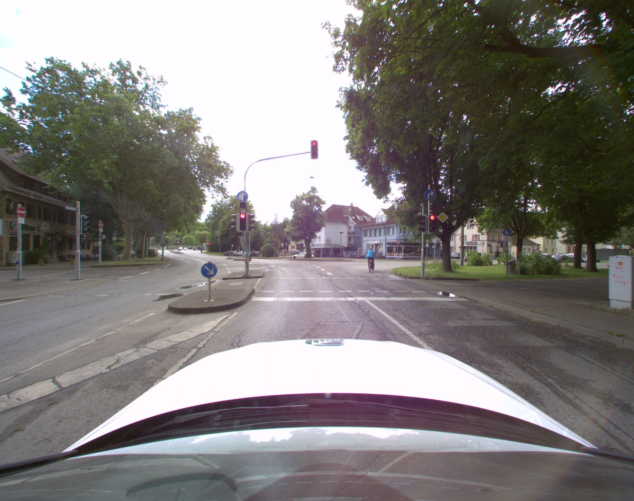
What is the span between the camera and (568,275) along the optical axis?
15562 millimetres

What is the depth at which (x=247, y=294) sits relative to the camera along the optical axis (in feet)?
24.0

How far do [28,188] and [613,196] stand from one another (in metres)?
50.9

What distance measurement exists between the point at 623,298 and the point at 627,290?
22 centimetres

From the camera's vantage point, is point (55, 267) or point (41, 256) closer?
point (55, 267)

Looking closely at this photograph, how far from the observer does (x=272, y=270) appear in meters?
17.4

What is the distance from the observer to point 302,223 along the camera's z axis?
41510mm

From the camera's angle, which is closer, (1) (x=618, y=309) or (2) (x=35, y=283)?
(1) (x=618, y=309)

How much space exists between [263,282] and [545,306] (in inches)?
382

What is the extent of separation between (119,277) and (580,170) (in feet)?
79.2

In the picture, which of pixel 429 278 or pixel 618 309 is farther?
pixel 429 278

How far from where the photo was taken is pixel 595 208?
17485 millimetres

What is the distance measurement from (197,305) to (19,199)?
30.2 meters

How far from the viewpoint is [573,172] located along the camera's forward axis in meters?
10.1

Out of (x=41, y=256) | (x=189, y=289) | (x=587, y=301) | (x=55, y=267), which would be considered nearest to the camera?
(x=587, y=301)

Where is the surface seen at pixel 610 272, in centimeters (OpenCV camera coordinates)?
(737, 59, 605)

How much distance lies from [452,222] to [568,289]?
8.41m

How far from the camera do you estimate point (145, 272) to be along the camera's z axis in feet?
55.0

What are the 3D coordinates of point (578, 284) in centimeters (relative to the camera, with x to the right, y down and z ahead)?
(1263, 171, 1164)

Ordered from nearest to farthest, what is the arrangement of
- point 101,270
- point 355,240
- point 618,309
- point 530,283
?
point 618,309, point 530,283, point 101,270, point 355,240

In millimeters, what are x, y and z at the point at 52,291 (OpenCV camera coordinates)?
(-10062, 1577, 8880)

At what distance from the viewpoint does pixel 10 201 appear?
19.7 meters

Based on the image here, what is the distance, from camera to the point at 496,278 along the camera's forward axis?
45.7 ft
